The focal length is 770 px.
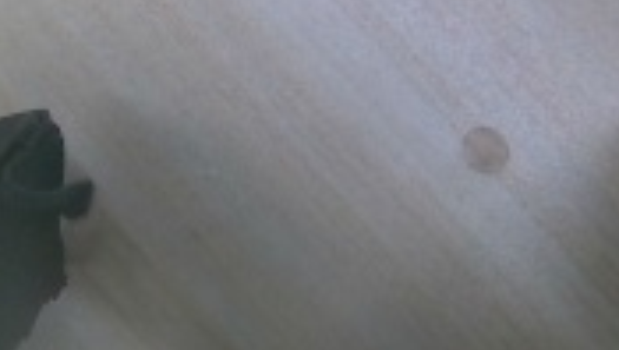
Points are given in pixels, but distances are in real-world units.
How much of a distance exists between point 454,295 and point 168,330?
0.039 metres

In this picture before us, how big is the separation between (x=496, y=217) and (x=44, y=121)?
59mm

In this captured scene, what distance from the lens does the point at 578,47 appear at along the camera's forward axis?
0.105 metres

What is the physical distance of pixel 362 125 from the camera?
0.345ft

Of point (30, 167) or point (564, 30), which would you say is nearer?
point (30, 167)

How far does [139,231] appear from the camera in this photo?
105mm

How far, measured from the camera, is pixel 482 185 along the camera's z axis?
0.105 metres

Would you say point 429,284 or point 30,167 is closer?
point 30,167

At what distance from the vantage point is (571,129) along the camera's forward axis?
10.5 centimetres

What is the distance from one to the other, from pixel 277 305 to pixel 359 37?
0.125ft

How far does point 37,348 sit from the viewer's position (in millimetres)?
106

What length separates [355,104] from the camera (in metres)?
0.105

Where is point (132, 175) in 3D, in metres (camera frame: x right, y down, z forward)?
(-0.024, 0.000, 0.106)

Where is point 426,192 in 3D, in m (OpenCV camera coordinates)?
(0.016, 0.002, 0.105)

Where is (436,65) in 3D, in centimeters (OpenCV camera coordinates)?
(1.7, -1.5, 10.5)

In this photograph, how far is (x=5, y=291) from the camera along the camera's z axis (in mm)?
78

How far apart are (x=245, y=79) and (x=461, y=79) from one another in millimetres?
30

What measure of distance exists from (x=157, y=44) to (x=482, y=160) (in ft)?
0.156

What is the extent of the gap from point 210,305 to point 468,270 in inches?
1.37

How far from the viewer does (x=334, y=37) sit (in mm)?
105

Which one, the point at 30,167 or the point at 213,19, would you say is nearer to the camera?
the point at 30,167
